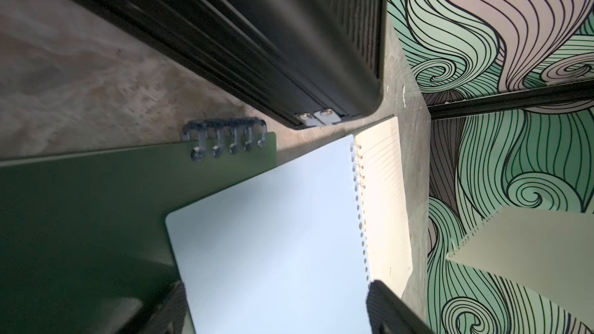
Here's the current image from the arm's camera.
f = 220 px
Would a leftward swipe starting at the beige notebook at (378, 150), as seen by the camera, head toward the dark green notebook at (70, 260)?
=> yes
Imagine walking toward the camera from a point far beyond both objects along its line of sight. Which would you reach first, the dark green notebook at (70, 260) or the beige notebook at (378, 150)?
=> the beige notebook
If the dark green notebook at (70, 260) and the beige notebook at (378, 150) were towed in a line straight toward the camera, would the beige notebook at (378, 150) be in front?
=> no
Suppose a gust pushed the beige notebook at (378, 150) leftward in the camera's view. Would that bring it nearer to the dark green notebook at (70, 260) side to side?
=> yes
